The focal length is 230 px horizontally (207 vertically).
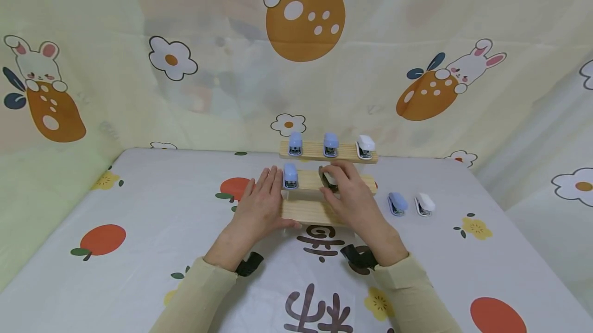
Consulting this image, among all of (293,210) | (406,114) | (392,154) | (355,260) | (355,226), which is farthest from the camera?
(392,154)

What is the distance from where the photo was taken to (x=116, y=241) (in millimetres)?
458

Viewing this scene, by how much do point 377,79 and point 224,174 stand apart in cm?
44.4

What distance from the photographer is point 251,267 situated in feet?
1.243

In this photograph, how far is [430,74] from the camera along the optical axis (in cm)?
48.8

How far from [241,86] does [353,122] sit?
287mm

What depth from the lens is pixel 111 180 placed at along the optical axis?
0.570 m

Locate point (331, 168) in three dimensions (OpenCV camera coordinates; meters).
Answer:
(0.080, 0.004, 0.407)

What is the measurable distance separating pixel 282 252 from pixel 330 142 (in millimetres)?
258

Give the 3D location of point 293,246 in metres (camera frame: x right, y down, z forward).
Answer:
(0.014, 0.181, 0.461)

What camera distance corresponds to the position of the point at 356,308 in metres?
0.382

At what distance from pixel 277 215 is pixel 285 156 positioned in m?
0.134

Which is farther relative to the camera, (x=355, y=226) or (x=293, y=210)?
(x=293, y=210)

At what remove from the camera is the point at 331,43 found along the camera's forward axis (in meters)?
0.402

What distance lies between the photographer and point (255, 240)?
0.354 meters

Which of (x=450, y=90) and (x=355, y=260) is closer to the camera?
(x=355, y=260)

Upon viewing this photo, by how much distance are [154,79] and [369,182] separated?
0.495 m

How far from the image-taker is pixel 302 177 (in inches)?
18.98

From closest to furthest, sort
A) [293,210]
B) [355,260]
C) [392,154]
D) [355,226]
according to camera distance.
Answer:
[355,226] < [355,260] < [293,210] < [392,154]

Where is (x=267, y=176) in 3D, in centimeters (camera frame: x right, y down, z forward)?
(-3.9, 2.1, 46.4)

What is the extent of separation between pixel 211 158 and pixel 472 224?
674 mm

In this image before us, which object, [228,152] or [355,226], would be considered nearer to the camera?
[355,226]

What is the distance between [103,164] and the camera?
1.905 feet
